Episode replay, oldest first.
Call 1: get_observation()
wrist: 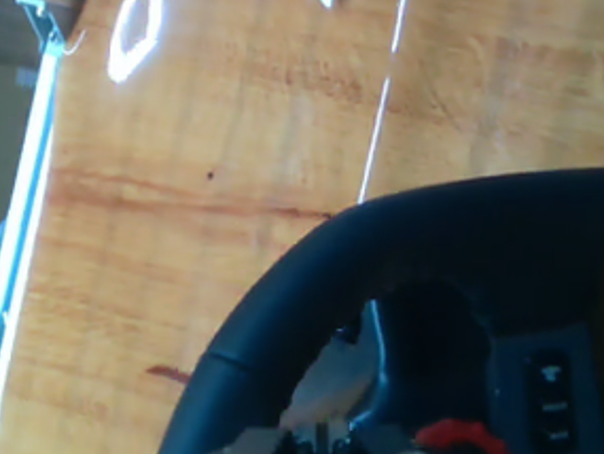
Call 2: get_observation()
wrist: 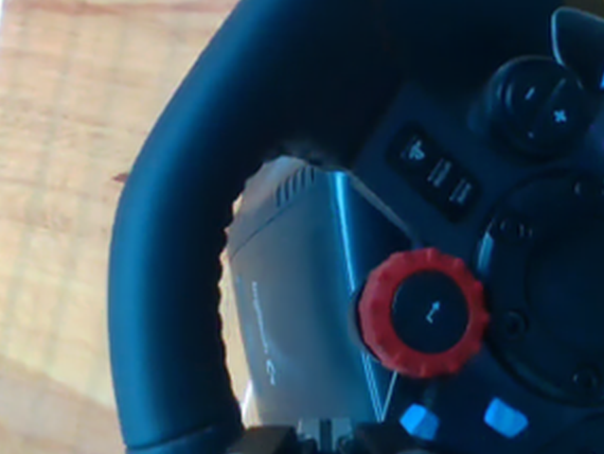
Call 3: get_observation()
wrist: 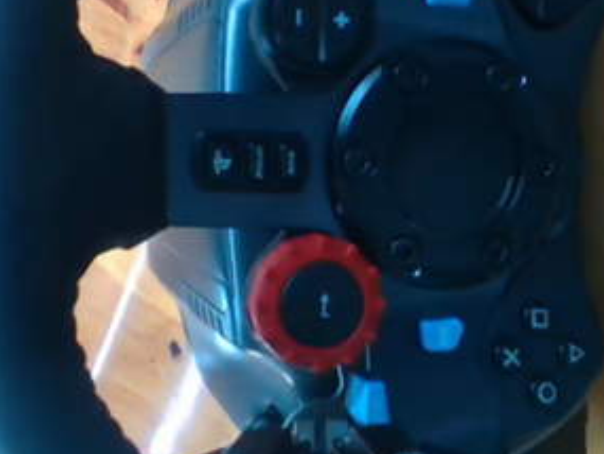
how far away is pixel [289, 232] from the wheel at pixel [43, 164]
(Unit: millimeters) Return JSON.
{"estimate_mm": 71}
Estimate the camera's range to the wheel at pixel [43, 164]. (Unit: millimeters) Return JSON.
{"estimate_mm": 219}
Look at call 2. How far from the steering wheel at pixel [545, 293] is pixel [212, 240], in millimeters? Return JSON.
{"estimate_mm": 97}
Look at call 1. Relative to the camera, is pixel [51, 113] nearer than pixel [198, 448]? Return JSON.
{"estimate": false}
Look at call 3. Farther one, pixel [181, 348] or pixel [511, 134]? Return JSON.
{"estimate": "pixel [181, 348]"}
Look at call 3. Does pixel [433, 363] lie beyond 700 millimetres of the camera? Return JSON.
{"estimate": false}
